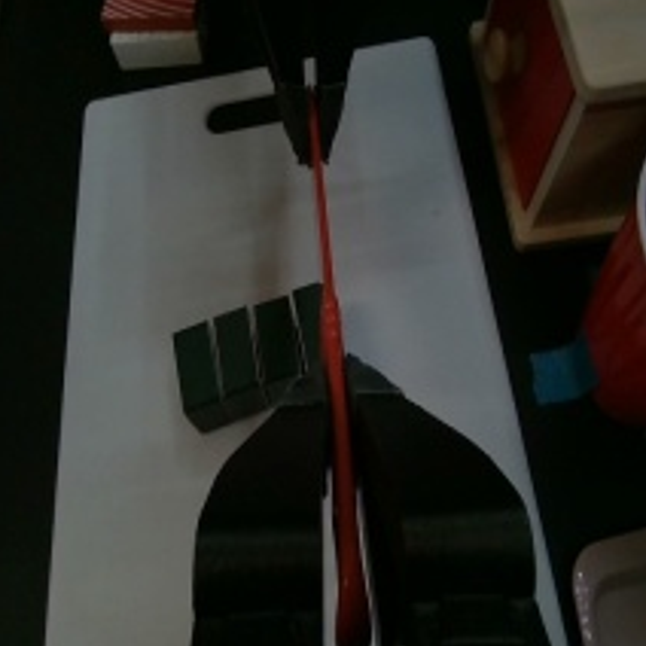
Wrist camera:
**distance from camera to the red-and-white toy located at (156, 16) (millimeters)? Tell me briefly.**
The depth is 376 mm.

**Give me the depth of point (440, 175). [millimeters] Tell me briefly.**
Somewhere near 354 mm.

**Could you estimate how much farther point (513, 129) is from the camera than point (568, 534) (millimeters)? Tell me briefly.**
Close to 67 mm.

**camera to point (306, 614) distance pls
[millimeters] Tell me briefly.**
Around 71 mm.

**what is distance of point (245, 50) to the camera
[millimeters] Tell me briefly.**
About 405 mm.

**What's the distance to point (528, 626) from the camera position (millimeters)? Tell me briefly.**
It's roughly 70 mm from the lens.

